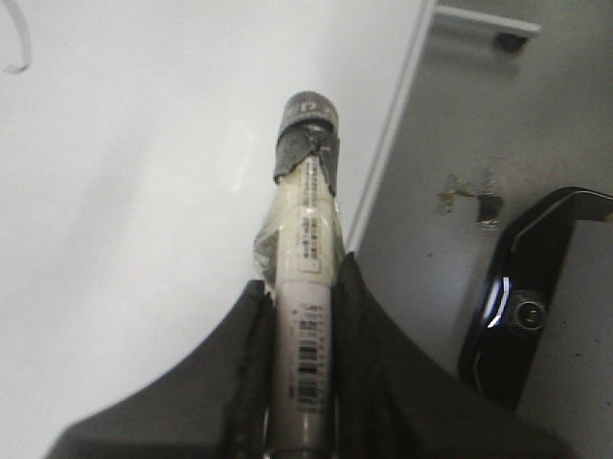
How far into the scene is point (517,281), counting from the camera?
87.6 cm
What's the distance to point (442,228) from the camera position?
102.9 cm
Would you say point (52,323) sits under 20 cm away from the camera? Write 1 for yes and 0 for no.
0
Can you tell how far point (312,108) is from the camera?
14.7 cm
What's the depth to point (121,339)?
29.4 cm
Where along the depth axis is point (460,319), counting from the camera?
99.8 cm
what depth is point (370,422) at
8.0 cm
